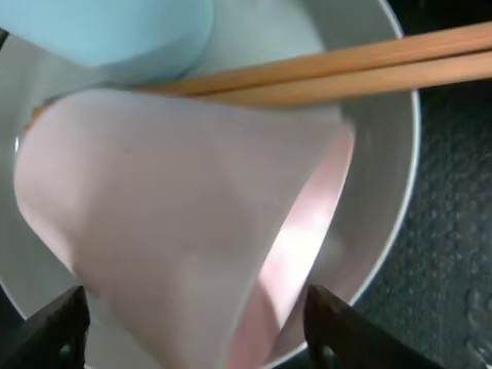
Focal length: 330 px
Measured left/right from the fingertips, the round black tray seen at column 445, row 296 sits 8.4cm right.
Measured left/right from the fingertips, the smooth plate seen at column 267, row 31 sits 2.9cm right.
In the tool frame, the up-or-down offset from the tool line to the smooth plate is 6.9cm up.
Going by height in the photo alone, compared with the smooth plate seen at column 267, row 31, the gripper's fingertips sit lower.
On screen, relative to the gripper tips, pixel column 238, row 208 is higher.
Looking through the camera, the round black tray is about 11.0cm away.
